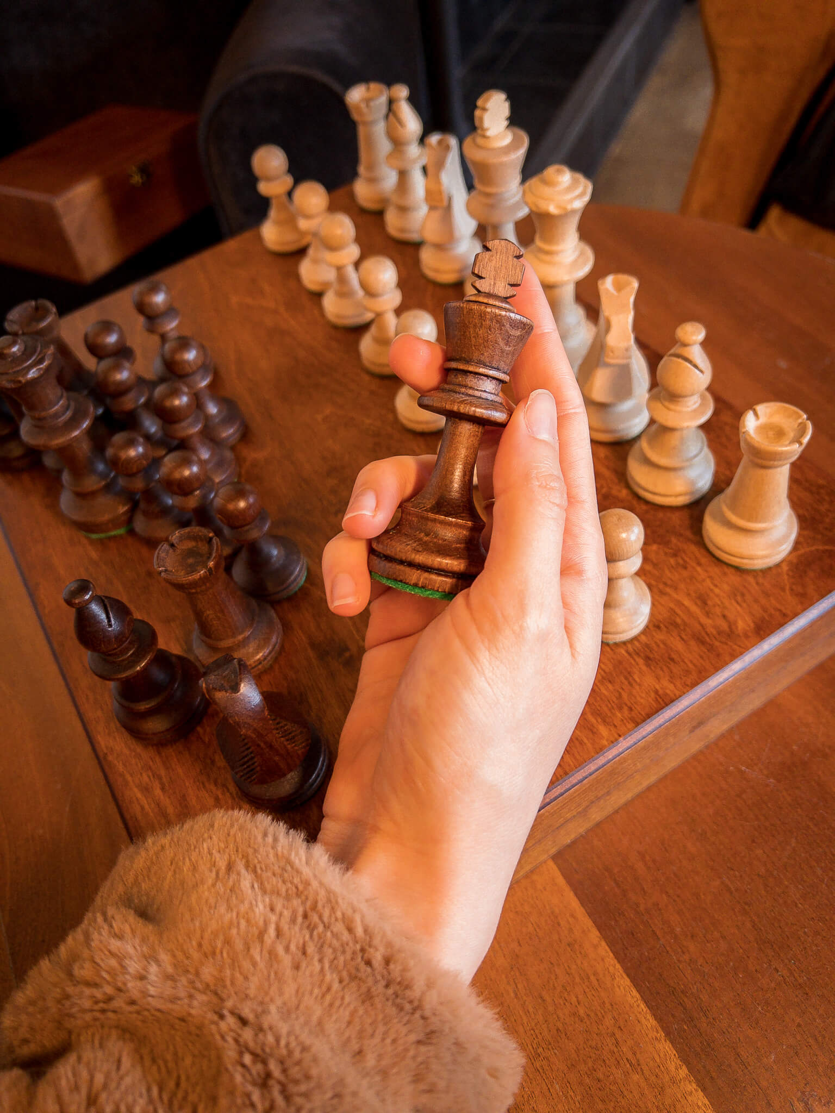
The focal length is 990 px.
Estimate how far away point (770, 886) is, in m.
0.27
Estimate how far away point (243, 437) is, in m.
0.36
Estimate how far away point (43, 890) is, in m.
0.28
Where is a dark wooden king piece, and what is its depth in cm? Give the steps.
Location: (466, 406)
Endpoints: (419, 593), (505, 239)
Span in the image = √((505 - 419)² + (593 - 239)²) = 364 px
Real span ≈ 9.0 cm
Depth = focal length × real span / span in the image = 990 × 9.0 / 364 = 24.5 cm
